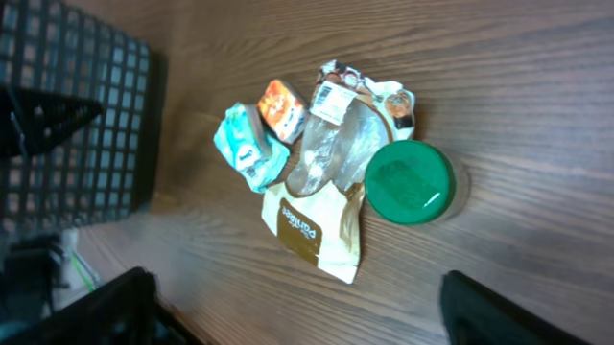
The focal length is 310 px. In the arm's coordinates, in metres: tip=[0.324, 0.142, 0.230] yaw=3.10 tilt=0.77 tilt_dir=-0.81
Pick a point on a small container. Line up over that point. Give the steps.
Small container: at (416, 181)
Going straight down, the gripper lands at: (452, 225)
Error right in the picture ≈ -0.010 m
Error up in the picture ≈ 0.038 m
Picture right, in the arm's axes = (cos(yaw), sin(yaw)) = (cos(3.10), sin(3.10)) = (-0.999, 0.042)
Picture up, in the arm's axes = (-sin(yaw), cos(yaw)) = (-0.042, -0.999)
Move = error right * picture right + error up * picture up = -0.010 * (-0.999, 0.042) + 0.038 * (-0.042, -0.999) = (0.008, -0.038) m
Target = tip + move = (0.324, 0.142) + (0.008, -0.038) = (0.332, 0.104) m
Distance to move = sqrt(0.008^2 + (-0.038)^2) = 0.039 m
Lined up already (within 0.02 m)? 0.039 >= 0.02, so no
